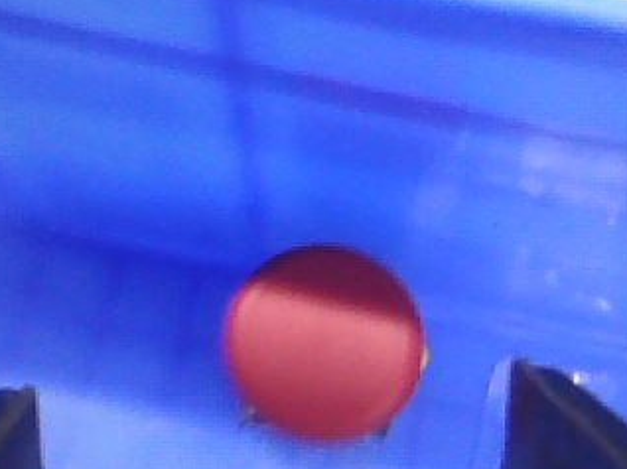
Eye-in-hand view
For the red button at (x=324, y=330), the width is 4 cm.
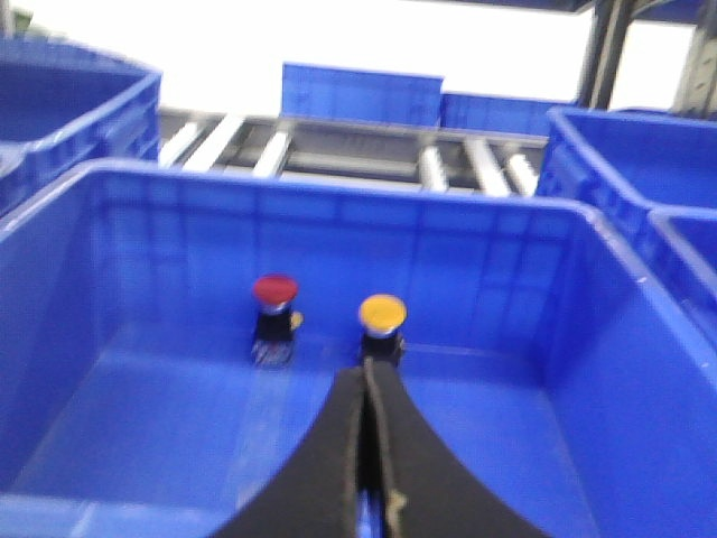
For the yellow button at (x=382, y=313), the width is 4 cm.
